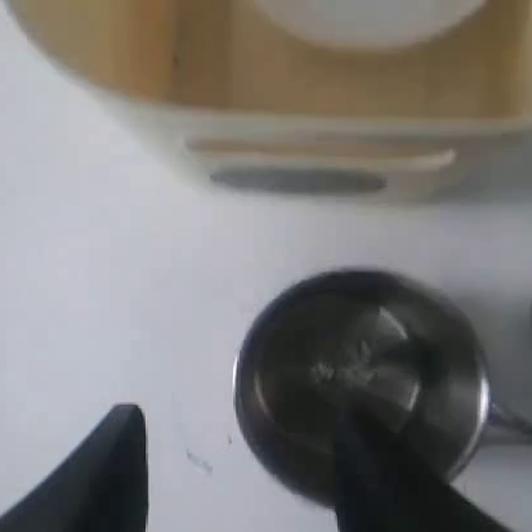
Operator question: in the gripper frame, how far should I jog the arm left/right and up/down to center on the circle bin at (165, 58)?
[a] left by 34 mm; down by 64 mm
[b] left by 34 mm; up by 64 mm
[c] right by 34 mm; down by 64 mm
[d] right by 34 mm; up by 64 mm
b
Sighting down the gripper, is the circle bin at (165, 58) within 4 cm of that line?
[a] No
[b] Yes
a
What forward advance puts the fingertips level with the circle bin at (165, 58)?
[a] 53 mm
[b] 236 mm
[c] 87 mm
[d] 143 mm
b
